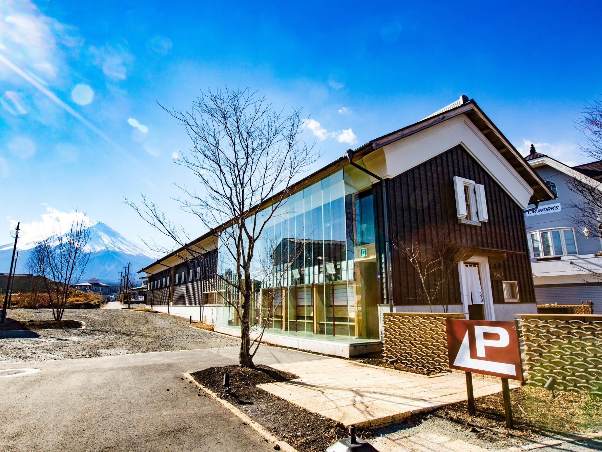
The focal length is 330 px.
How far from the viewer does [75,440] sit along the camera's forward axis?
352 centimetres

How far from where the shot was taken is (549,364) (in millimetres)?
4988

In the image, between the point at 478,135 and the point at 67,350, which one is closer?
the point at 67,350

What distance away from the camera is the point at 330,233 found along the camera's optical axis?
10184 millimetres

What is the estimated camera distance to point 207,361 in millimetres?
8399

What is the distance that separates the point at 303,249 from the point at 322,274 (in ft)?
3.85

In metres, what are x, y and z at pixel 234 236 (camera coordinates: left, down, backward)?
(1.38, 0.22, -6.95)

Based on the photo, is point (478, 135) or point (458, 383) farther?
point (478, 135)

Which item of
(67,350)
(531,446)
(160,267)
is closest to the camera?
(531,446)

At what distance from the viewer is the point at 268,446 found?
338 centimetres

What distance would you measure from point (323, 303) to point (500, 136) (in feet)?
33.0

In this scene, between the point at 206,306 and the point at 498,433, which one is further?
the point at 206,306

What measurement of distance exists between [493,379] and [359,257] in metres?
4.75

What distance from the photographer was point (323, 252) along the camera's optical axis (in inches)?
407

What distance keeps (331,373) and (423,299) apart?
4.66 m

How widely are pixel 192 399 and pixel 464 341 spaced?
4.01 metres

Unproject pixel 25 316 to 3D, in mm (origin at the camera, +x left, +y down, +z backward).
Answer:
(16667, 5486, -20191)

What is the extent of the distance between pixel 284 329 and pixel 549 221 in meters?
20.1

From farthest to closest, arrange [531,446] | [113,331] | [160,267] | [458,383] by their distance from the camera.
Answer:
[160,267] > [113,331] > [458,383] > [531,446]

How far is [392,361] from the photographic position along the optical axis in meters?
7.73

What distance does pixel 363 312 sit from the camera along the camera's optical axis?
964 centimetres

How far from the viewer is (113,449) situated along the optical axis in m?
3.32

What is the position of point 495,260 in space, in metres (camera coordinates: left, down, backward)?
(-7.20, 1.27, -12.25)
